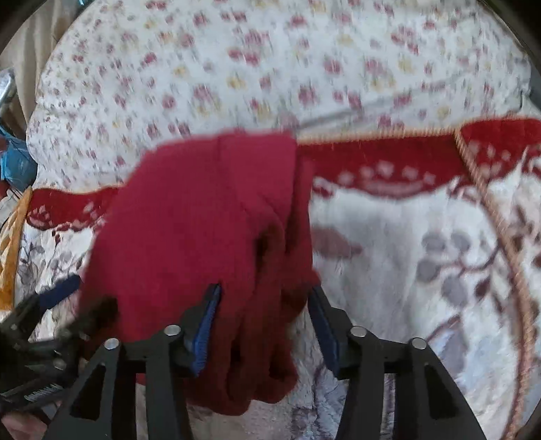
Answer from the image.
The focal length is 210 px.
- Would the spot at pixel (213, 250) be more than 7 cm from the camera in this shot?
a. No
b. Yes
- b
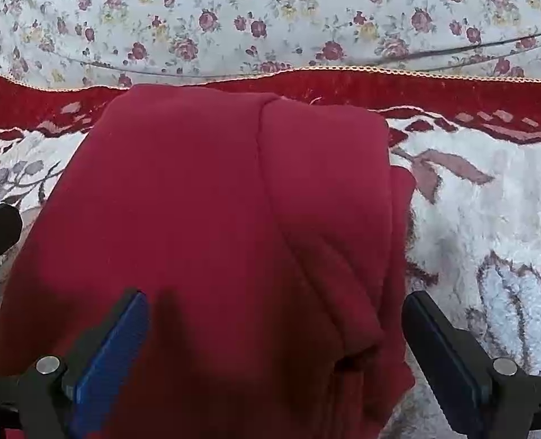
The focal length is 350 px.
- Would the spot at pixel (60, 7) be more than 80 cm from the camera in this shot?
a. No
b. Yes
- a
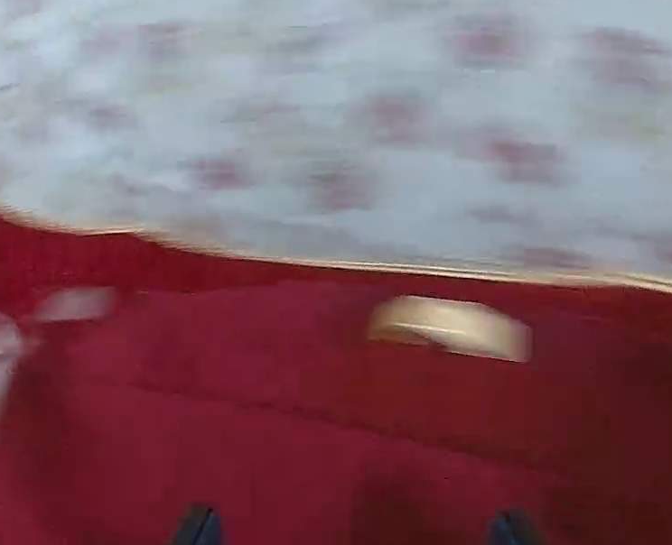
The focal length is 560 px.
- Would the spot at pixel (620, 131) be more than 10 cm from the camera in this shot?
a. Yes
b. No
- a
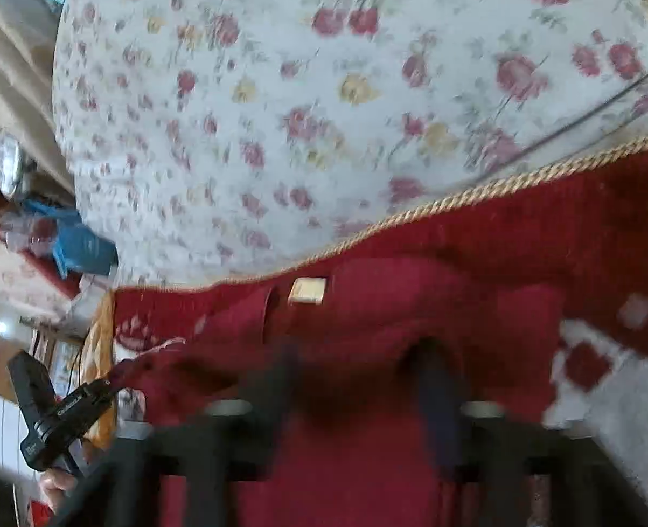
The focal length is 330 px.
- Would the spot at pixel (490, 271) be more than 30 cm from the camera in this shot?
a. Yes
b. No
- b
